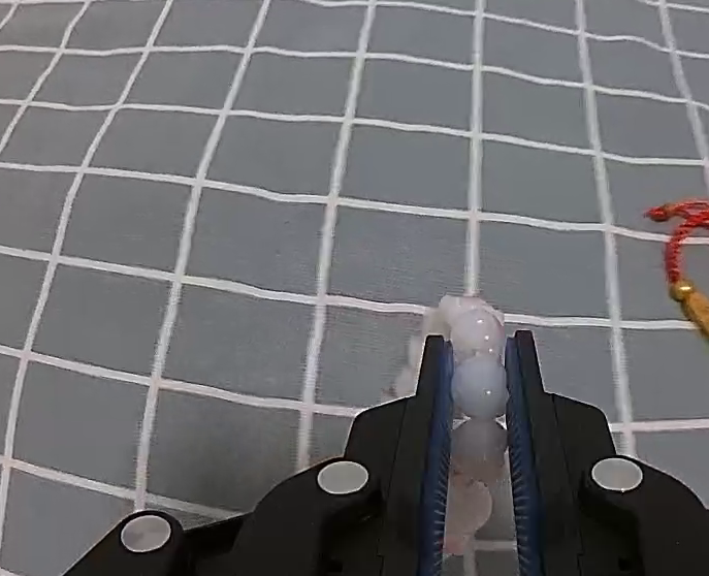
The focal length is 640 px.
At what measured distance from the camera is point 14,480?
0.176m

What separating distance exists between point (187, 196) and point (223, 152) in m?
0.023

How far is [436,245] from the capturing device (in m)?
0.212

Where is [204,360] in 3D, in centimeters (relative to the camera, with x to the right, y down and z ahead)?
(-4.7, 2.3, 19.5)

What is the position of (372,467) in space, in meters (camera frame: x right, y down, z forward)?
(0.002, 0.025, 0.085)

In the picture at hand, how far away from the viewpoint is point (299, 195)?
0.723ft

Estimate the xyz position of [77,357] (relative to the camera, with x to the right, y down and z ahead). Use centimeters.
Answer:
(-9.2, 2.5, 19.5)

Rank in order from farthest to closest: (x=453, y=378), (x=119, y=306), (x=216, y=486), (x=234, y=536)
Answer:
(x=119, y=306)
(x=216, y=486)
(x=453, y=378)
(x=234, y=536)

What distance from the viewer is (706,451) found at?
0.174 m

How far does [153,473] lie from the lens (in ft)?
0.589

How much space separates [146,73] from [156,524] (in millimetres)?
224

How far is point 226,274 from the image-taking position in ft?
0.680

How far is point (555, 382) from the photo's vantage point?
190 mm

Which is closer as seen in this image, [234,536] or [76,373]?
[234,536]

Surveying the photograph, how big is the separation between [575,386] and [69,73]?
0.243 meters

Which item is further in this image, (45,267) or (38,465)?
(45,267)

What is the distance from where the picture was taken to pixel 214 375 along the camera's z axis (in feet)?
0.633

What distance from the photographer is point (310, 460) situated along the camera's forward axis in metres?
0.182

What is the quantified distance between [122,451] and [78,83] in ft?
0.525

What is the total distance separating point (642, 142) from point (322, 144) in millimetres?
128

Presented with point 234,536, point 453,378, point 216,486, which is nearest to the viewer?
point 234,536

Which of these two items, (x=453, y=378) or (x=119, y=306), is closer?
(x=453, y=378)

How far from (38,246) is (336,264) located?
111 mm
